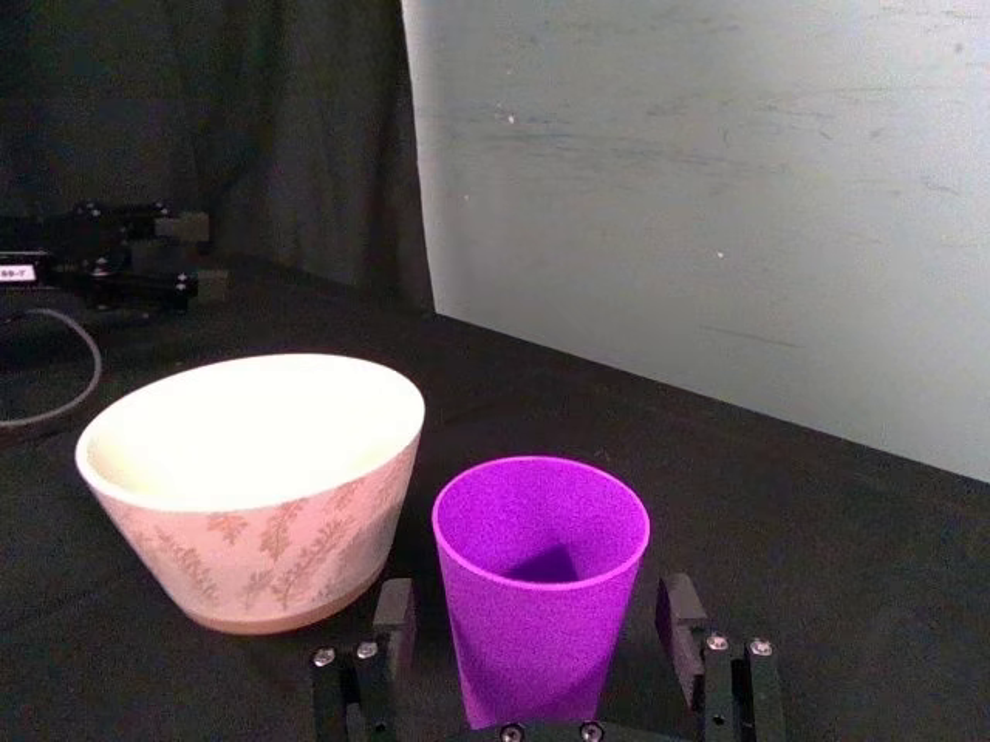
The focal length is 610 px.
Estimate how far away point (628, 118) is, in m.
0.725
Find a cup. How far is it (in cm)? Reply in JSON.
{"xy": [542, 534], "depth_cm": 21.4}
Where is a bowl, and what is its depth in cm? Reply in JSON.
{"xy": [252, 475], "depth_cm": 30.2}
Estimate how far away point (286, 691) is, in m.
0.217
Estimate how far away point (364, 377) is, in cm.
29.8
